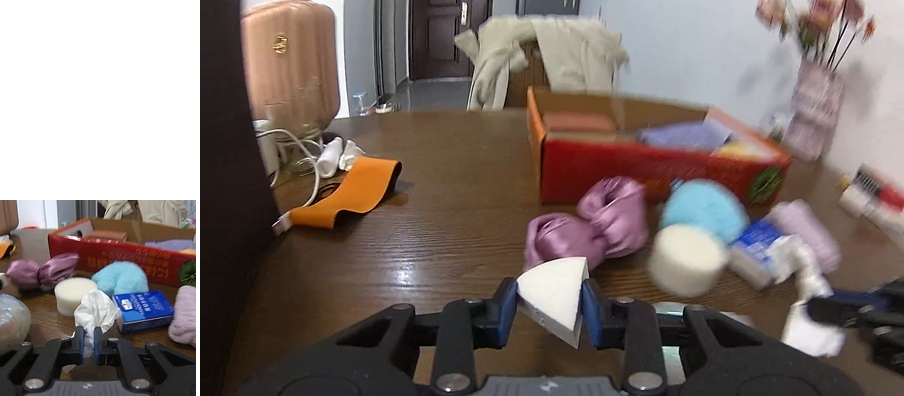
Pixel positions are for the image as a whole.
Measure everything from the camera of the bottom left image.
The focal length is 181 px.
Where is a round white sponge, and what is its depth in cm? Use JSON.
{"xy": [75, 299], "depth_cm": 22.8}
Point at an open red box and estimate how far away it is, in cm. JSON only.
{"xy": [158, 268], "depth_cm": 29.4}
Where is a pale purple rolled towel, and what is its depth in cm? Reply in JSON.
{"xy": [194, 317], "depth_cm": 18.0}
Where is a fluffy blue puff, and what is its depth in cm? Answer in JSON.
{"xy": [121, 277], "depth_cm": 26.9}
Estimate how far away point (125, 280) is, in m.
0.26
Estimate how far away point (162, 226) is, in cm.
45.3
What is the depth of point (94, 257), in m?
0.33
